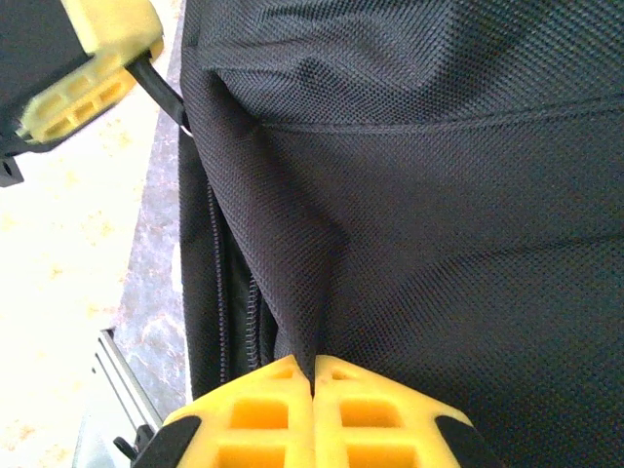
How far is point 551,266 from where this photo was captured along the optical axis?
0.306 ft

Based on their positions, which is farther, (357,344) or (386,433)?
(357,344)

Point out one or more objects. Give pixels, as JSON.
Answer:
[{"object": "open zipper", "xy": [219, 292]}, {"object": "short black strap", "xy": [166, 92]}]

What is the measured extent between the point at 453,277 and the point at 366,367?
3.4 centimetres

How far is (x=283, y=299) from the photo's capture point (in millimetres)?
92

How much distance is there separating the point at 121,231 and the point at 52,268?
0.107 meters

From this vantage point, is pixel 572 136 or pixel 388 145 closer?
pixel 572 136

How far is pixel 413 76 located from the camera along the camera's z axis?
100 millimetres

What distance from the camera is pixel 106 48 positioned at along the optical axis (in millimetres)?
125

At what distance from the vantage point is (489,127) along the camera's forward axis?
9.8 centimetres

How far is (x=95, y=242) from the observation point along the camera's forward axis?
1.914 ft

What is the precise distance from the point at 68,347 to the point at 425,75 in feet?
2.325

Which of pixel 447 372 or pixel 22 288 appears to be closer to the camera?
pixel 447 372

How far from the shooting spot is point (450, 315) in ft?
0.330

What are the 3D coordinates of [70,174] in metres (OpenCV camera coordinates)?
(-0.345, -0.080, 0.532)

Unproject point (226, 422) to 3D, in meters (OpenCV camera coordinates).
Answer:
(-0.015, 0.032, 0.063)

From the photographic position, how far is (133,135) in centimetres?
57.0

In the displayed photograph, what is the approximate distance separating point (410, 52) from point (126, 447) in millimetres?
586
